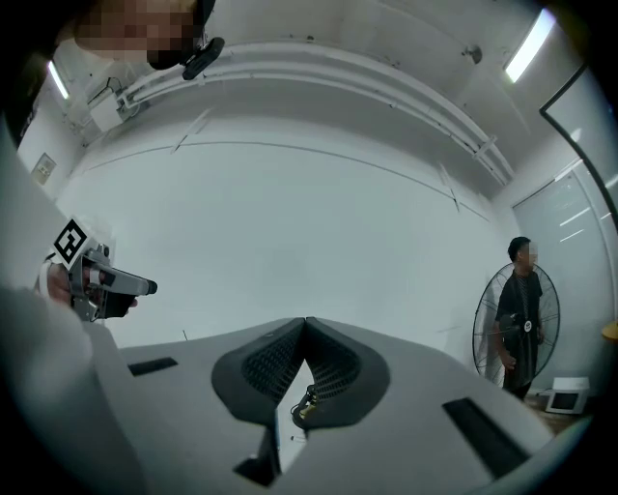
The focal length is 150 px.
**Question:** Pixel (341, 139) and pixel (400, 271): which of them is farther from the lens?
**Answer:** Pixel (341, 139)

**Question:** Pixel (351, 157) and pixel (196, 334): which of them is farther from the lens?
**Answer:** Pixel (351, 157)

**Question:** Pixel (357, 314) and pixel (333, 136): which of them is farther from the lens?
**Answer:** Pixel (333, 136)

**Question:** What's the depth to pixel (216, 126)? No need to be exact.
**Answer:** 98 centimeters

